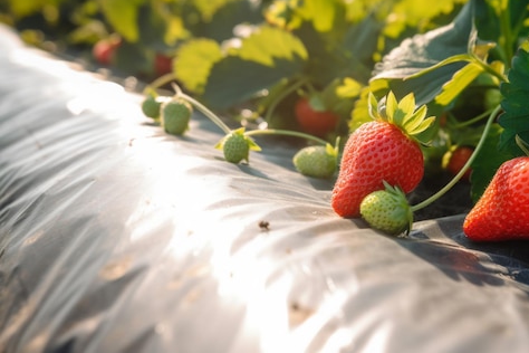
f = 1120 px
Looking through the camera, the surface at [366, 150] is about 413 millimeters away.
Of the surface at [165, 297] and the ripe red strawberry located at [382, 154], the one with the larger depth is the ripe red strawberry located at [382, 154].
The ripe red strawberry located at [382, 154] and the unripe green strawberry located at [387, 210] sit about 25 millimeters from each other.
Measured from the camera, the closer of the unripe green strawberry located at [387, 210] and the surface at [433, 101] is the unripe green strawberry located at [387, 210].
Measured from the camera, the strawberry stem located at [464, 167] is 420 millimeters away.
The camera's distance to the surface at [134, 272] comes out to 370 millimeters.
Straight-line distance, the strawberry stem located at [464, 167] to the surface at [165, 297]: 128 millimeters.
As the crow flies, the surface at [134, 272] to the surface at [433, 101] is 156 millimeters.
